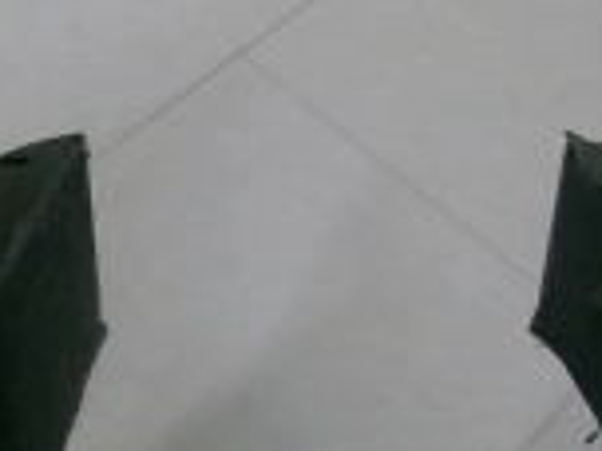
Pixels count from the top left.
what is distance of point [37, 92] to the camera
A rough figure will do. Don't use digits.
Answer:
Seventeen centimetres.
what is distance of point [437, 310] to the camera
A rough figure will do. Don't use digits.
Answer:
Fifteen centimetres.
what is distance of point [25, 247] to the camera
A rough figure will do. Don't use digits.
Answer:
Eight centimetres.
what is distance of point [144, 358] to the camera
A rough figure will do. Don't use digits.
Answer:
Fourteen centimetres.
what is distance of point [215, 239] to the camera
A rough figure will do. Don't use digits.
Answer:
Sixteen centimetres.
